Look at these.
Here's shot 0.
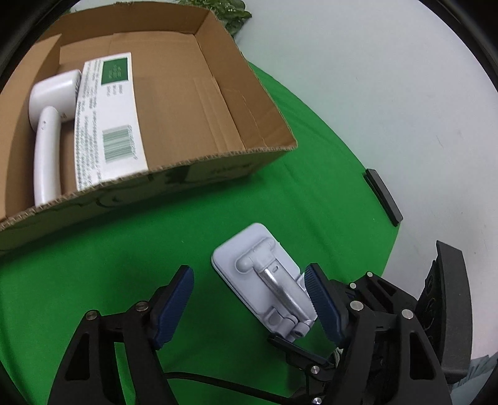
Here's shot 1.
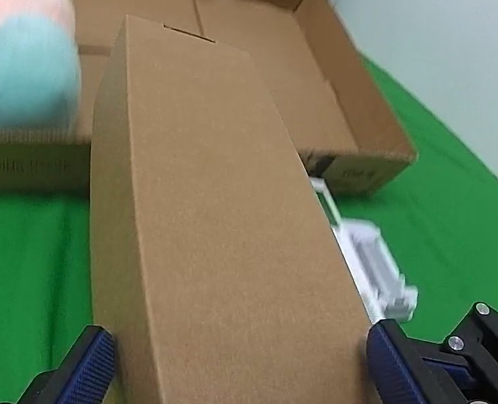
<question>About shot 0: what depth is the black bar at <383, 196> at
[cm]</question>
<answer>around 41.1 cm</answer>
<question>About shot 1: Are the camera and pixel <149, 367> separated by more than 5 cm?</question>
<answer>yes</answer>
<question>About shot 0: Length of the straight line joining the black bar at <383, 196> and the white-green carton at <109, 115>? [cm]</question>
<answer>around 55.7 cm</answer>
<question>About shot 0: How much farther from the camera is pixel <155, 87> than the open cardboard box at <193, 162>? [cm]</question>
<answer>around 6.3 cm</answer>
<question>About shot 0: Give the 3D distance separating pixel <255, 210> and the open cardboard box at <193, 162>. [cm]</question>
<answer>around 10.4 cm</answer>
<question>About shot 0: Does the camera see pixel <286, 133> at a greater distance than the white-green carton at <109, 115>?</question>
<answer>yes</answer>
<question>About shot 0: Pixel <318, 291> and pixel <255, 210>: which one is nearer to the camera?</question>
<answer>pixel <318, 291></answer>
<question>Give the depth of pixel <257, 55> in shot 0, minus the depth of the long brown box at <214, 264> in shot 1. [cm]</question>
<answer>50.2 cm</answer>
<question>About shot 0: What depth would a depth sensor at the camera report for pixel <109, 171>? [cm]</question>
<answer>around 11.1 cm</answer>
